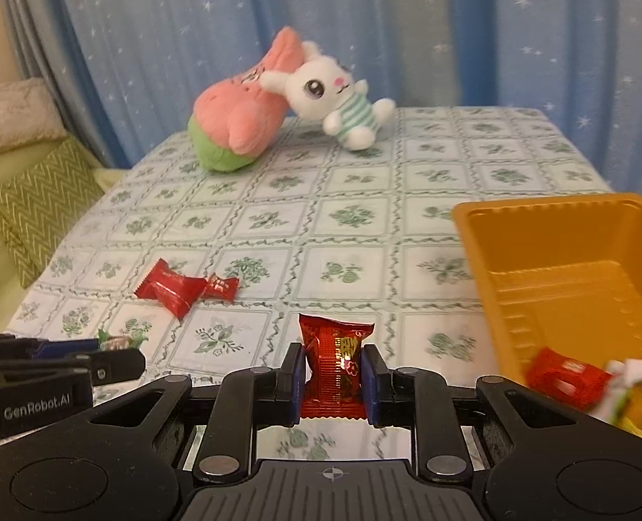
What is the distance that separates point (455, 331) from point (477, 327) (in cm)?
1.9

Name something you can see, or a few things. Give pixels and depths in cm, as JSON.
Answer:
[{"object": "red snack pkt", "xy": [335, 366], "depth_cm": 13.4}, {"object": "orange tray", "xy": [567, 234], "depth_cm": 31.6}]

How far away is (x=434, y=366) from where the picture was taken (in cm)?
28.2

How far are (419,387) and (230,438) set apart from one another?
46mm

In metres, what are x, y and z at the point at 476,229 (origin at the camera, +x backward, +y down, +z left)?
(-0.324, -0.028, -0.137)

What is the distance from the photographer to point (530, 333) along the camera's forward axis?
285 mm

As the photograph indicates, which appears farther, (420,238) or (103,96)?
(103,96)

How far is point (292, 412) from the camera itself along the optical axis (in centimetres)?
9.0

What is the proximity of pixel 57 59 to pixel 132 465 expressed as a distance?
1.568 m

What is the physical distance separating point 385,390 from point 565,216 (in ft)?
1.013

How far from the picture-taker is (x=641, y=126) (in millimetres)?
572

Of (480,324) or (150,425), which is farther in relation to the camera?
(480,324)

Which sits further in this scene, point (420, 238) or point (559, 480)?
point (420, 238)

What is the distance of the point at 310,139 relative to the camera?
0.646 meters

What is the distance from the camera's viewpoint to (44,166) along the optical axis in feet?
3.414

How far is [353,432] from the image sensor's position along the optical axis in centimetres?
25.3

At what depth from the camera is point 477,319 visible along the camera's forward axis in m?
0.307

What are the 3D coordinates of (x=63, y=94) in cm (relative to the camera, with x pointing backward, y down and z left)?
(-114.5, -63.0, 98.7)
